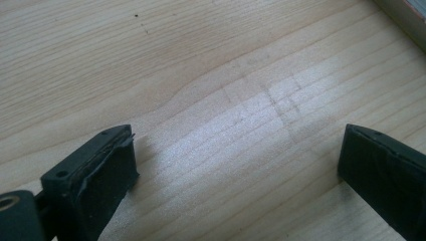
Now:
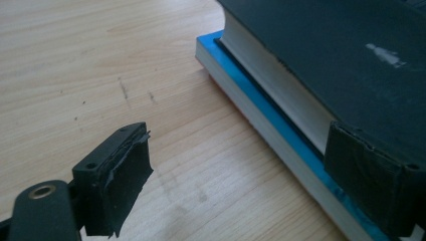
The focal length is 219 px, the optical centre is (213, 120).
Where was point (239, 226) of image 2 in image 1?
hidden
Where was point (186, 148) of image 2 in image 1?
[307, 64]
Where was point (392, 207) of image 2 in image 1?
on the gripper
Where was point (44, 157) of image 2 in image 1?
[103, 69]
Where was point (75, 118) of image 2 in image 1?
[136, 16]
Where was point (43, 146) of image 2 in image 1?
[98, 53]
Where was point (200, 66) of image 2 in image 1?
out of view
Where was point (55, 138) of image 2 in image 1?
[113, 42]
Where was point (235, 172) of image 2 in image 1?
[387, 103]
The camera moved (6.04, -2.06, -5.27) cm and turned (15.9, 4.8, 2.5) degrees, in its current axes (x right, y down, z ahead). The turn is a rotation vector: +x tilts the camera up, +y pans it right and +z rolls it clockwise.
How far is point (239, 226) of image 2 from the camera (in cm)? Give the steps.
Match in image 1: hidden, so can't triangulate
Estimated depth ≈ 14.5 cm
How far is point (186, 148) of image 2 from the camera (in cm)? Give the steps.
Match in image 1: (307, 64)
Lens distortion: small
Corrected for the turn = (307, 64) rotated by (-15.9, -4.8, -2.5) degrees = (282, 123)
Shift in x = 282 - 186 = 96 px
Pixels from centre = 282 - 213 = 69 px
Depth = (focal length · move right - pixels from centre · move ahead) / shift = (219 · 6.04 - 69 · (-5.27)) / 96 = (1322.76 - (-363.63)) / 96 = 1686.39 / 96 = 17.6 cm
